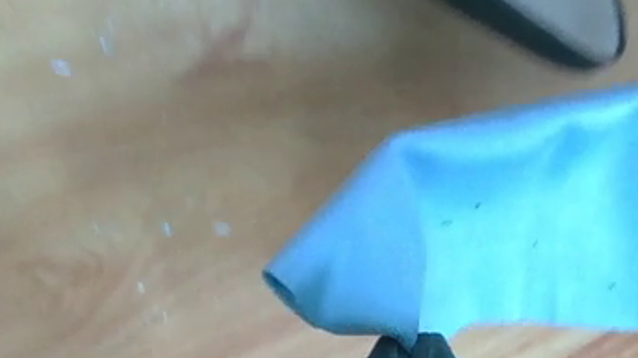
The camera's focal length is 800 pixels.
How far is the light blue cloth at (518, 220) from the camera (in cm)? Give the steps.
Actual size ≈ 4.4 cm
Opposite edges: (513, 109), (523, 322)
Apparent size = √((523 − 513)² + (322 − 109)²) = 213 px
Distance = focal length × actual size ÷ apparent size = 800 × 4.4 ÷ 213 = 16.5 cm
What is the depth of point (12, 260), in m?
0.19
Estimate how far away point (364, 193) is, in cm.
13.7
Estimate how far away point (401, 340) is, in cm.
13.7
